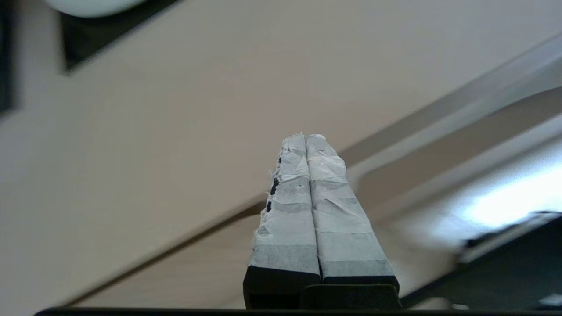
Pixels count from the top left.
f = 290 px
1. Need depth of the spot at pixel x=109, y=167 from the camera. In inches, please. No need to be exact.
12 in
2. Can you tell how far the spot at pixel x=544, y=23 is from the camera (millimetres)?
211 mm
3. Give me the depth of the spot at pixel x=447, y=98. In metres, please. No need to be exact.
0.22 m
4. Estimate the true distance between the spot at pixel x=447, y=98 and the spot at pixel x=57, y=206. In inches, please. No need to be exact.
16 in
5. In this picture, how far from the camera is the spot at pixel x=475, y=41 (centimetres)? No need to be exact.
22 cm
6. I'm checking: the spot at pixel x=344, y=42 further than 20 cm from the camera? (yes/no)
yes
